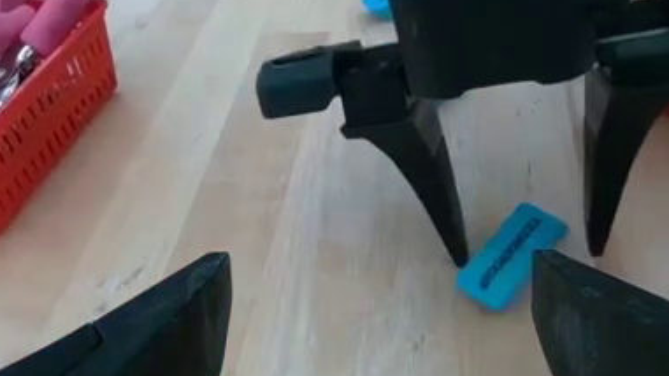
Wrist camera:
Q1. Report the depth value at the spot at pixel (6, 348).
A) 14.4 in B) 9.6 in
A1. B)

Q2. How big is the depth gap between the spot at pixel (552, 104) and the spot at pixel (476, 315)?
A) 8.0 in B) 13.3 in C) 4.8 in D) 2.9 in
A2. D)

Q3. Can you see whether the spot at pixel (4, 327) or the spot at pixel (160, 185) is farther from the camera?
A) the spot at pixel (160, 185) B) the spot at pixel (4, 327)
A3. A)

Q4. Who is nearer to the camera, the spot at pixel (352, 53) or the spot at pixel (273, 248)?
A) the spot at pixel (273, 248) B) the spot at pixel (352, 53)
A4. B)

